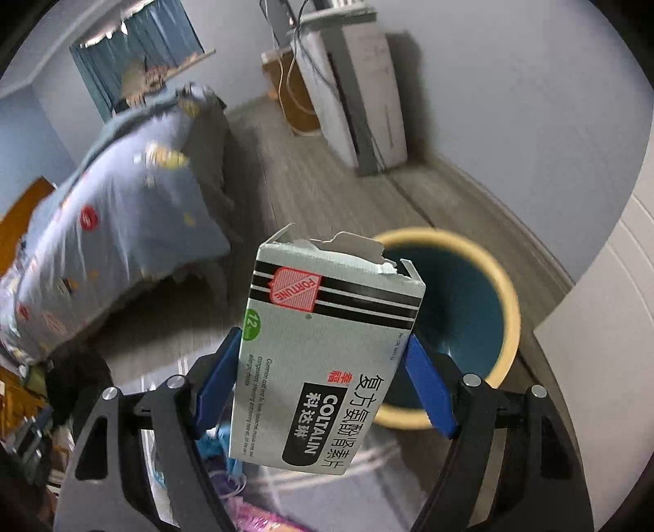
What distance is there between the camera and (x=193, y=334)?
26.98 inches

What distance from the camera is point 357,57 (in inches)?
21.81

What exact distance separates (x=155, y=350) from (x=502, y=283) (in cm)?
95.0

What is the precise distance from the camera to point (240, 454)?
0.11 meters

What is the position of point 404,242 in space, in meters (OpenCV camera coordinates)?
(0.114, -0.036, 0.343)

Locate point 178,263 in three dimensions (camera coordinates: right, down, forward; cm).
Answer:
(-36.3, -1.1, 55.5)

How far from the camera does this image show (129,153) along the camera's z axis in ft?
1.43

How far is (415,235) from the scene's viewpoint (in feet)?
1.11

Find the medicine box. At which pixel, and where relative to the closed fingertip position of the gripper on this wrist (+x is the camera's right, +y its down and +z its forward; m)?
[327, 352], offset (0.000, -0.003, -0.033)

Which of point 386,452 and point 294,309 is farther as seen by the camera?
point 386,452

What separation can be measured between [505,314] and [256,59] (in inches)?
121.95

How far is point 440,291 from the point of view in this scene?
0.39 meters

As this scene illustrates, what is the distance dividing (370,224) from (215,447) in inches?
26.72

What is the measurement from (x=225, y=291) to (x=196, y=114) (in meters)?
0.81

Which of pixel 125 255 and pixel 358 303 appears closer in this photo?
pixel 358 303

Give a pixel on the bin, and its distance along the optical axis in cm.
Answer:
(507, 303), 24.1 cm

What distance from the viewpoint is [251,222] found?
924 millimetres

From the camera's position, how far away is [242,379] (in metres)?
0.10

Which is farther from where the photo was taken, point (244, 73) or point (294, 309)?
point (244, 73)
